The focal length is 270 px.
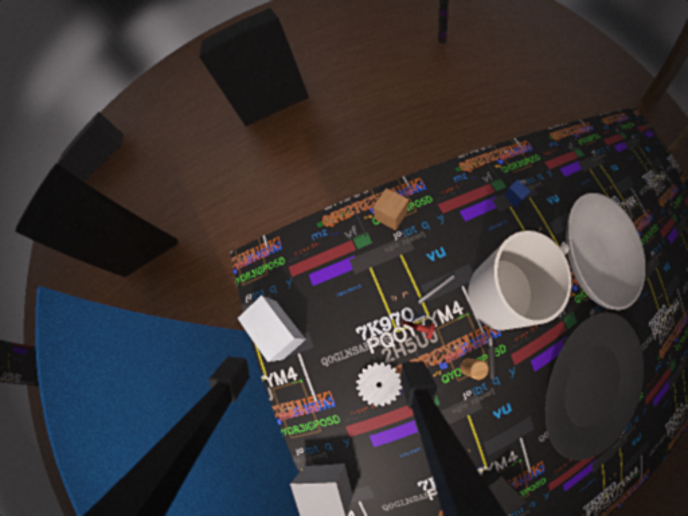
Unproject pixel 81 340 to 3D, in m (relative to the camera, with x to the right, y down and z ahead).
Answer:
(-0.445, 0.140, 0.279)

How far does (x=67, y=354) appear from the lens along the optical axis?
0.789 feet

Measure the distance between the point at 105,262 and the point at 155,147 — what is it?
3.619 ft

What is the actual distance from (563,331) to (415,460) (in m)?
0.246

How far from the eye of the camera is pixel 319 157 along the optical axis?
1.256 m

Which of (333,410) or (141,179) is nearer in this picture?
(333,410)

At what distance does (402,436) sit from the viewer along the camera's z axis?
258 millimetres

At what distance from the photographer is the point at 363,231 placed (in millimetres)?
344

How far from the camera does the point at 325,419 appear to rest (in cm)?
27.9

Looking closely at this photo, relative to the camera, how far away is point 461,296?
0.296 m

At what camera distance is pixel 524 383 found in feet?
0.809

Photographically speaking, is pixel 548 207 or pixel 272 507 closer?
pixel 548 207

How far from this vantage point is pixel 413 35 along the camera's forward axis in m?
1.536

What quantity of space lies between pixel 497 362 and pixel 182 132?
7.340ft

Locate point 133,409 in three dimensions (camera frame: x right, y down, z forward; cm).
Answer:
(-38.5, 27.7, 32.5)

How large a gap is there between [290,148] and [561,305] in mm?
1373

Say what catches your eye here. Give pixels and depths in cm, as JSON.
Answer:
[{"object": "mug", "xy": [522, 282], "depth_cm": 28.1}, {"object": "cylinder", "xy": [475, 368], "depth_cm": 22.7}, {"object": "gear", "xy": [376, 391], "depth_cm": 27.4}, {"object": "bolt", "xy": [421, 327], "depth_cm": 28.2}, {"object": "block", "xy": [270, 329], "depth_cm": 28.3}]
